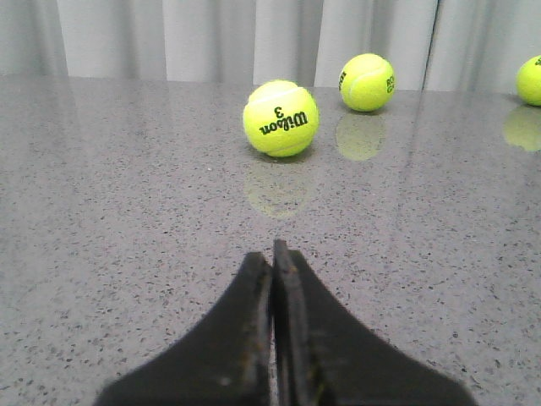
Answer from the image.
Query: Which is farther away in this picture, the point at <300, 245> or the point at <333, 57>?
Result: point at <333, 57>
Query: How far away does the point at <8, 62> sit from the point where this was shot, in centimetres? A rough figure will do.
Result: 64
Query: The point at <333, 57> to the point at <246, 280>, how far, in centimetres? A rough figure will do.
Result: 56
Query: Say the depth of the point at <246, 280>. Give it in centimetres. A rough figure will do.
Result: 10
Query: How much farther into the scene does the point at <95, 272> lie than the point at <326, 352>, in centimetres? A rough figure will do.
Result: 16
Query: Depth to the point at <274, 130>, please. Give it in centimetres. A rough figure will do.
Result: 34
